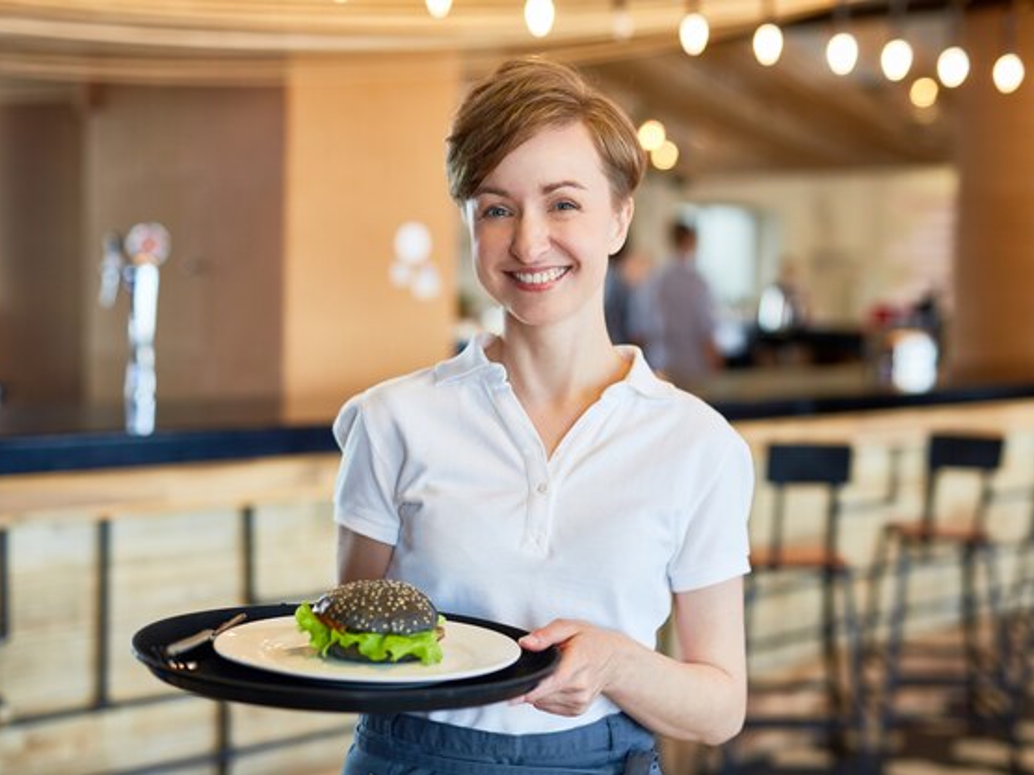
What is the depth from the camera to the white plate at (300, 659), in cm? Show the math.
Opposite edges: (213, 648), (520, 654)
True size across the line of sight ~ 26.9 cm
Size in pixels = sqrt((520 - 213)**2 + (654 - 648)**2) = 307 px
Focal length ~ 1560 px
Depth = focal length * true size / size in pixels = 1560 * 26.9 / 307 = 136.7 cm
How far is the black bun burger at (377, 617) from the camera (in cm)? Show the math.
Opposite edges: (295, 618), (441, 621)
True size across the line of sight ~ 13.0 cm
Size in pixels = sqrt((441 - 295)**2 + (621 - 618)**2) = 146 px
Depth = focal length * true size / size in pixels = 1560 * 13.0 / 146 = 138.9 cm
